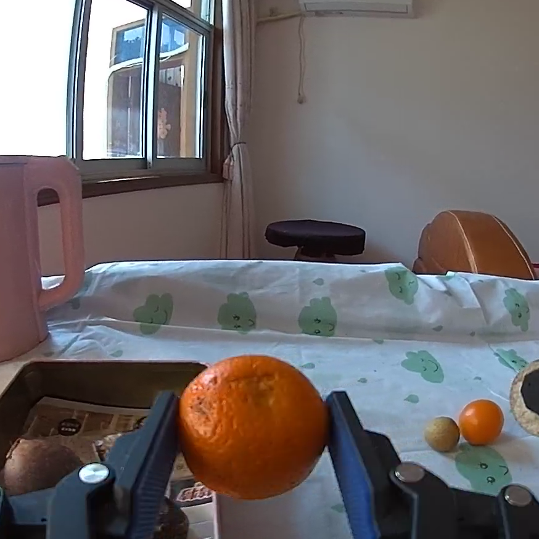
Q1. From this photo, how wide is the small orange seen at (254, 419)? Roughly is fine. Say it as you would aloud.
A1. Forty-four millimetres

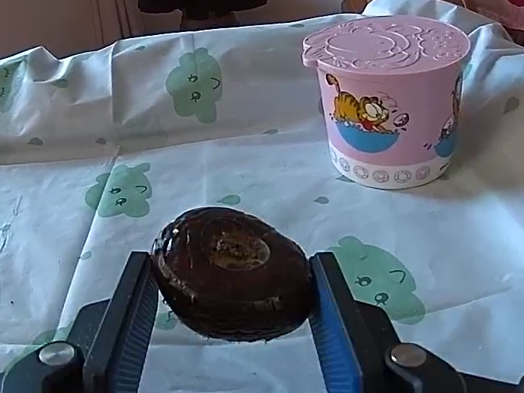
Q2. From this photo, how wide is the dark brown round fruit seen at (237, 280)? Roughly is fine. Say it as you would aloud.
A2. Thirty-seven millimetres

